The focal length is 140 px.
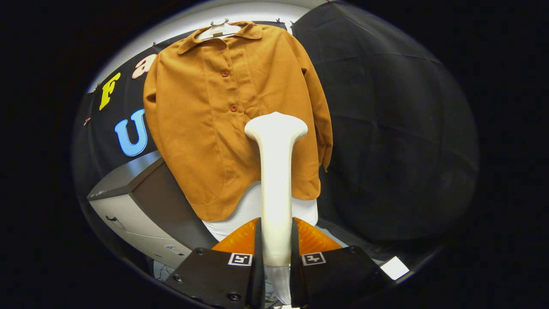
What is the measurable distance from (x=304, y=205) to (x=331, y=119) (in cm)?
58.9

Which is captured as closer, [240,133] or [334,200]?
[240,133]

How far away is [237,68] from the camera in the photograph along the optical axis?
24.3 centimetres

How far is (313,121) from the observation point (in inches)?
13.44

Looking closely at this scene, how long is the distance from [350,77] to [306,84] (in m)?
0.410

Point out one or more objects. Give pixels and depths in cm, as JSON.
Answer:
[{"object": "white steamer", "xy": [276, 171], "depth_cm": 14.5}, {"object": "orange shirt", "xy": [206, 120], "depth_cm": 26.6}]

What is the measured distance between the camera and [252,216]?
351 mm

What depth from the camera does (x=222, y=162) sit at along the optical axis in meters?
0.302

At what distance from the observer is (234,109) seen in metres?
0.274

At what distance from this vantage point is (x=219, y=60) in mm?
223

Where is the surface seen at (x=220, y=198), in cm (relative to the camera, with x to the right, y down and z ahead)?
(-13.6, 10.5, 30.2)

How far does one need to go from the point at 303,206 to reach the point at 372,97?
570mm

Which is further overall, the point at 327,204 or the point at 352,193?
the point at 327,204

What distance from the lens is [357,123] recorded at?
0.573m

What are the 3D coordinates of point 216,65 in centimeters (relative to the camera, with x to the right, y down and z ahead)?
(-14.0, -24.9, 22.7)

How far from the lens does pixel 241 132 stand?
0.949ft

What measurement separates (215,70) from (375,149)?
671mm

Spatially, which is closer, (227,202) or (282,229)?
(282,229)
